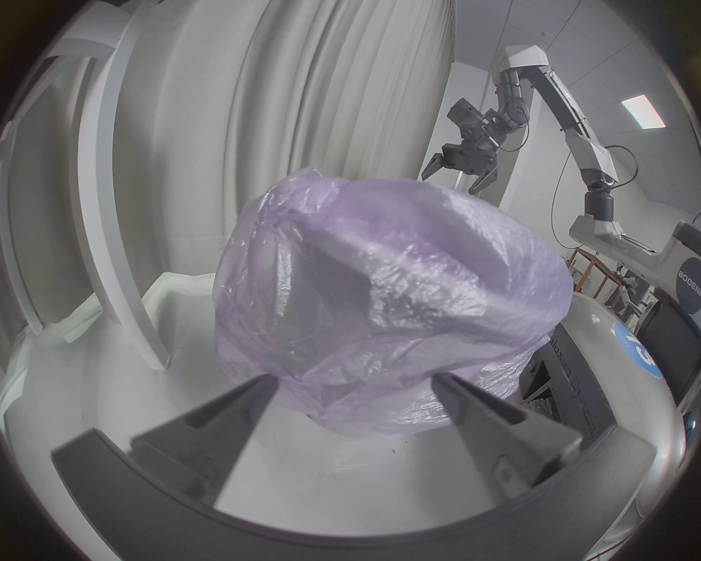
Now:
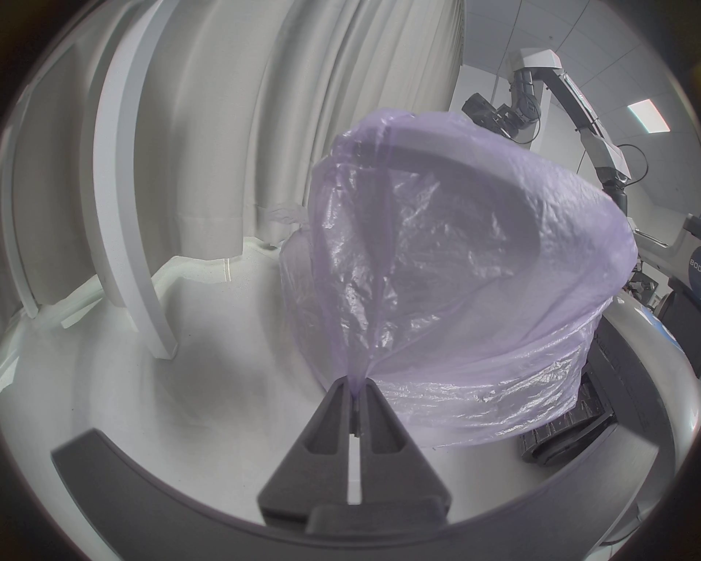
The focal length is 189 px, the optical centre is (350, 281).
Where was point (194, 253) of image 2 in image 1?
[181, 270]
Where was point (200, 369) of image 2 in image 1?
[189, 377]
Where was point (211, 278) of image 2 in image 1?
[199, 292]
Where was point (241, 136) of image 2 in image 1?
[217, 161]
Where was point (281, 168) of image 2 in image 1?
[259, 186]
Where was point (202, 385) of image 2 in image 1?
[191, 390]
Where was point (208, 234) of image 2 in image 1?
[193, 253]
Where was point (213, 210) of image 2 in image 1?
[196, 231]
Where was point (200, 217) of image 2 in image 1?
[184, 237]
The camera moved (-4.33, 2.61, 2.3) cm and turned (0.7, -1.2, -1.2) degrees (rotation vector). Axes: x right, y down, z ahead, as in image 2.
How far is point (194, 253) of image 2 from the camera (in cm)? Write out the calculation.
In image 1: (181, 270)
Lens distortion: too large to triangulate
Depth by eye ~ 28.6 cm
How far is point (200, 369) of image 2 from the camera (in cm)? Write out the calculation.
In image 1: (189, 377)
Lens distortion: too large to triangulate
Depth by eye ~ 16.9 cm
